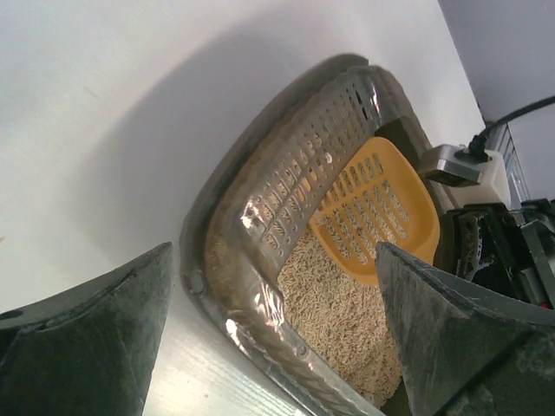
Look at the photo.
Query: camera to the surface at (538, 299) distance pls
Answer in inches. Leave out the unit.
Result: 9.9
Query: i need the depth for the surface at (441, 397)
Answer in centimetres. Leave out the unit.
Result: 9.1
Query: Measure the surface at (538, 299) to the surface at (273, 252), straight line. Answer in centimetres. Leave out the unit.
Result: 20.6
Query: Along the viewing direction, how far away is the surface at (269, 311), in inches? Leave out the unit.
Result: 8.1
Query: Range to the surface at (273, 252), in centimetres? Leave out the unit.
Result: 21.3
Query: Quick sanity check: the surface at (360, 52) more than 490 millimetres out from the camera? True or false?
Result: false
